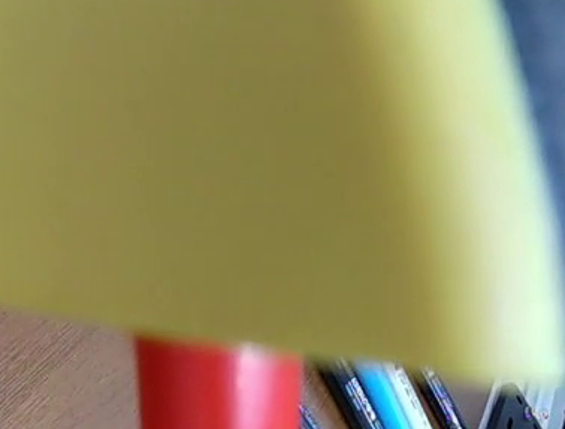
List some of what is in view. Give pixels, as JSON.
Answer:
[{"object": "red cap", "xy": [220, 401]}]

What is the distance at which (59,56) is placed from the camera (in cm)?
2.8

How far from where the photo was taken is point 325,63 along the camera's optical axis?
25 millimetres

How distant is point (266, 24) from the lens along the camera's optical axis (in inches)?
0.99

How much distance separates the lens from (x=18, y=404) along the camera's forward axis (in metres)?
0.219

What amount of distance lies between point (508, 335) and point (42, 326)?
0.245m

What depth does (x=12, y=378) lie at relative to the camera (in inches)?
8.74

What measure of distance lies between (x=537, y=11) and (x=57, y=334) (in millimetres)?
250

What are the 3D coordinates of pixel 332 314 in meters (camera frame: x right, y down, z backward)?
(0.002, 0.004, -0.025)

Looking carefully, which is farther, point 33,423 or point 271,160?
point 33,423

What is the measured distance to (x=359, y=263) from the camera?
0.98 inches

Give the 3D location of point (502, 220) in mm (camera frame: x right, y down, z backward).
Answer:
(9, 0, -24)

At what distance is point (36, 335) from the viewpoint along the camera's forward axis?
0.238 m

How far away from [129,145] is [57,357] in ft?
0.776

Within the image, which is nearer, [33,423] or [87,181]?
[87,181]

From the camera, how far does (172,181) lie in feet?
0.088
